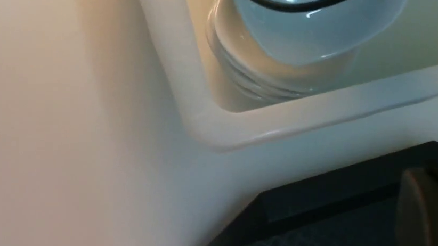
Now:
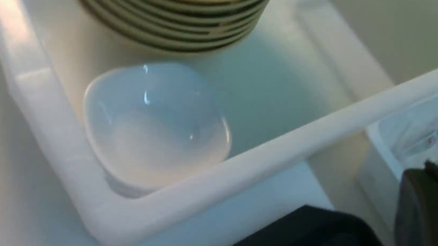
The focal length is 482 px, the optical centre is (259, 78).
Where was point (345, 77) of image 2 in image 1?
out of view
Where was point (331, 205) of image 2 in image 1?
out of view
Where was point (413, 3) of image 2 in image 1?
out of view
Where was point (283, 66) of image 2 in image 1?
out of view
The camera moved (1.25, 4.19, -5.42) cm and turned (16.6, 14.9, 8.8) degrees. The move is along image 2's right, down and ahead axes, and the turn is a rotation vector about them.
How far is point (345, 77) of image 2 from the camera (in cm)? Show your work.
Match in image 1: out of view, so can't triangulate
Estimated depth ≈ 64.9 cm
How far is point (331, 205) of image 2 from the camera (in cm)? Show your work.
Match in image 1: out of view, so can't triangulate
Estimated depth ≈ 52.9 cm
